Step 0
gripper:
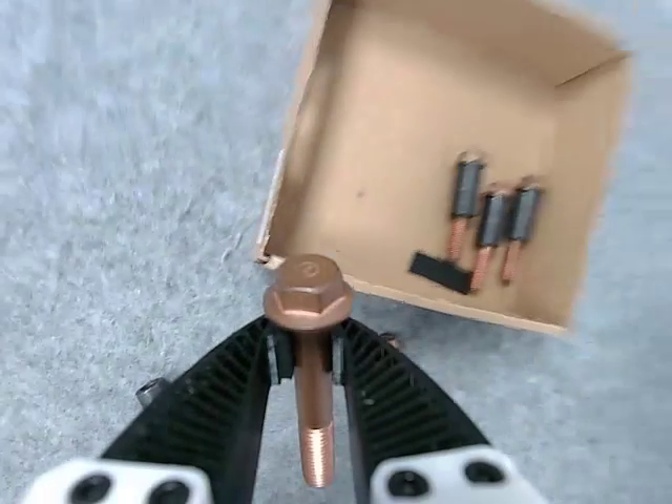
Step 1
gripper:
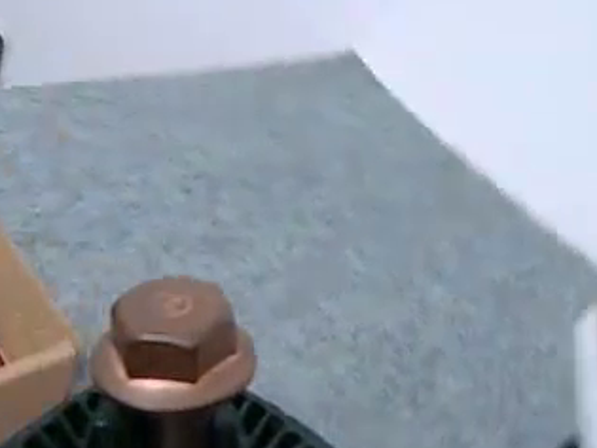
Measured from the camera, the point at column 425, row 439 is 51.0 centimetres away.
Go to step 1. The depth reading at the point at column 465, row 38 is 73.6 centimetres.
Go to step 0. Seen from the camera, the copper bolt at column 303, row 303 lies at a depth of 11.9 centimetres.
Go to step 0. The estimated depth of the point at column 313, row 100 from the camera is 32.5 centimetres.
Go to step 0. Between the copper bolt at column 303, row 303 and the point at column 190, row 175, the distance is 21.1 centimetres.
